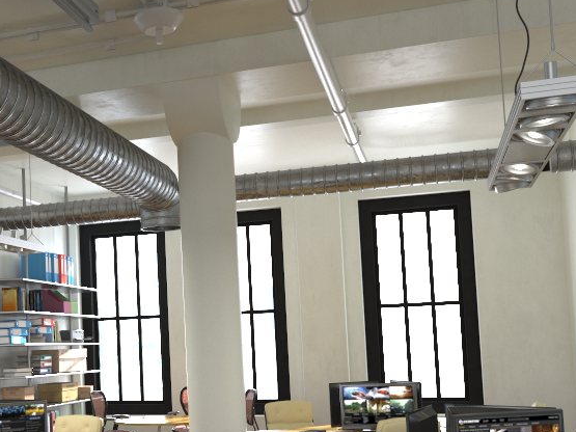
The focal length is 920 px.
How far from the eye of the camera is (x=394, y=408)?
10.7m

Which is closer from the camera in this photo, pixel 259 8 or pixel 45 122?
pixel 45 122

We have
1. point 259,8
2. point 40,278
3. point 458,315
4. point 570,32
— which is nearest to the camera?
point 259,8

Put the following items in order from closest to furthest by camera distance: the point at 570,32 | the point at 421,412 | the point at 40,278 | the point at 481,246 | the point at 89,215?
1. the point at 421,412
2. the point at 570,32
3. the point at 89,215
4. the point at 40,278
5. the point at 481,246

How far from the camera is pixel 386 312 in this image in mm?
22129

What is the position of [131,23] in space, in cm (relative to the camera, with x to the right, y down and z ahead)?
(-127, -159, 766)

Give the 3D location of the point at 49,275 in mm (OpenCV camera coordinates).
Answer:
(-3496, 866, 13432)

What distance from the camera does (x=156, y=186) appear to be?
9.63 metres

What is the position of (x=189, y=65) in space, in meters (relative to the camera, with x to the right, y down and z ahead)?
(-0.87, -1.34, 8.36)

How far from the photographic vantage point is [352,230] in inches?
588

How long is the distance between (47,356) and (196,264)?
544 cm

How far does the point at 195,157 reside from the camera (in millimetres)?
8537

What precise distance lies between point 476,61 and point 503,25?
0.76m

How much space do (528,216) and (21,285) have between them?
738 centimetres

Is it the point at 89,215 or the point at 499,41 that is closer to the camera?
the point at 499,41

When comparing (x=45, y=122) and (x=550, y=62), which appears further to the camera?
(x=45, y=122)

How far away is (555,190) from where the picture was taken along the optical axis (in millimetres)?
14618

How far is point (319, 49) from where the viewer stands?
24.7 ft

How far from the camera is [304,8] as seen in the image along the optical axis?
663cm

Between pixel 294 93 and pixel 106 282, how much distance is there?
504 inches

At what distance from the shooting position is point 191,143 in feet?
28.1

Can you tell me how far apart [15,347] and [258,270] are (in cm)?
933

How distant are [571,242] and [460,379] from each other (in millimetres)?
8972
